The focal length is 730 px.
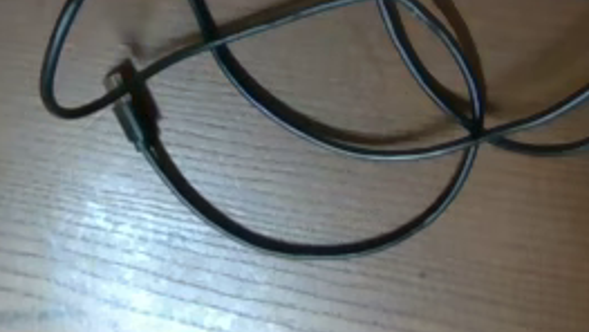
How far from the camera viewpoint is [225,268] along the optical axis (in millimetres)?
337

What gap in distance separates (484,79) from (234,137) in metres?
0.108

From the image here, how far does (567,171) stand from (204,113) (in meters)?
0.157

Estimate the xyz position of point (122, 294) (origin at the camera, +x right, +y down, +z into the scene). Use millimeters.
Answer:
(-84, 62, 342)

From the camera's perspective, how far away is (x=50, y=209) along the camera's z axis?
33.2cm

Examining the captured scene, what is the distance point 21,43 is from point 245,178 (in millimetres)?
113

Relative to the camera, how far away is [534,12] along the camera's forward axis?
303 millimetres

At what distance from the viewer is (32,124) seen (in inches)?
12.62

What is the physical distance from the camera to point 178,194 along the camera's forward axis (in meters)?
0.326

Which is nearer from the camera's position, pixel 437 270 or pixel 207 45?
pixel 207 45

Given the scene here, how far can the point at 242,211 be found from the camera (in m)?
0.330

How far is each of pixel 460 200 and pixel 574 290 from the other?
6.9 centimetres

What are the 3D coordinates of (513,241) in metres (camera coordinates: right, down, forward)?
(0.097, 0.034, 0.330)

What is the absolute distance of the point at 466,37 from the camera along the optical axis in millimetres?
307

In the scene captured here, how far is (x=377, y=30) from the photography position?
0.307 m

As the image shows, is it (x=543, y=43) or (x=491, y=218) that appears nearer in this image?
(x=543, y=43)

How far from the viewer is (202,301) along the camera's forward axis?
1.124ft

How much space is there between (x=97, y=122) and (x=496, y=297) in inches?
7.76

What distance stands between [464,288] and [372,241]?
4.8cm

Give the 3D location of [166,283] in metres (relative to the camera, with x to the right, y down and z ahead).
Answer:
(-0.061, 0.056, 0.340)

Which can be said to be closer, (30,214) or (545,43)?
(545,43)
